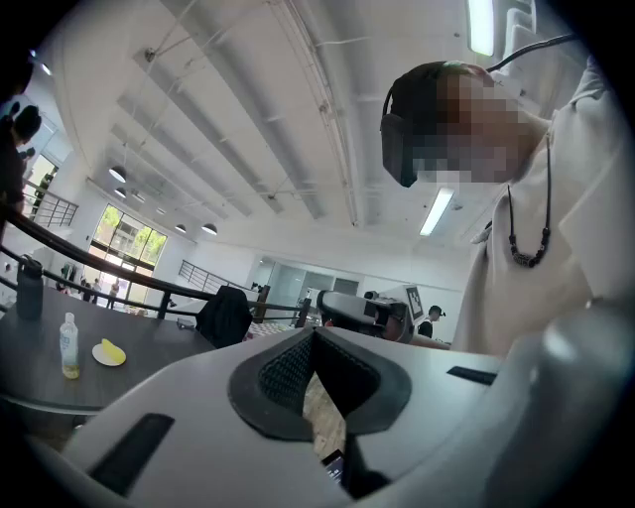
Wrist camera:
If I drew a straight line from pixel (379,319) to pixel (258,371), how long would it be? Report lengths in cm. 19.0 centimetres
hey which is further back, pixel (321,301) or pixel (277,371) pixel (321,301)
Which is nearer to the camera, would you say: pixel (379,319) or pixel (258,371)? pixel (258,371)
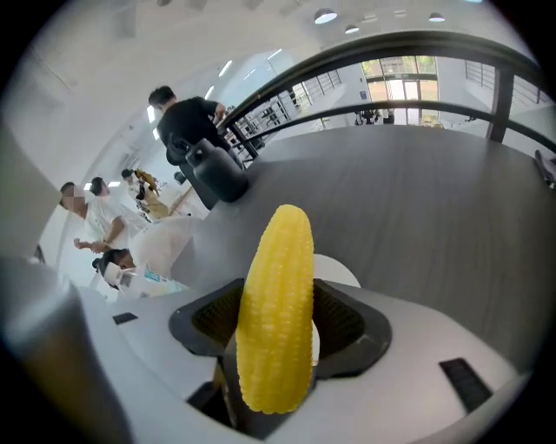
If I drew a straight line from the yellow corn cob near (276,311) to pixel (349,318), how long would it be? Report lengths in cm. 4.8 centimetres
hey which is further back, pixel (305,295) or pixel (349,318) pixel (305,295)
Which is nearer to the camera, would you say: pixel (378,297) or pixel (211,182)? pixel (378,297)
